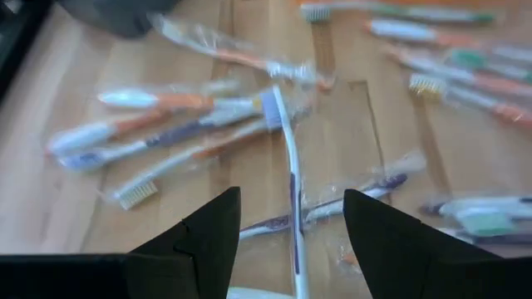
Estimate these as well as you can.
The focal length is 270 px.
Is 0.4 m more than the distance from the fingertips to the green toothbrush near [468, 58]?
yes
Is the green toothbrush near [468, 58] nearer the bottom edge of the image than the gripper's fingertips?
no
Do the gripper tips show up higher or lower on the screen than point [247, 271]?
higher
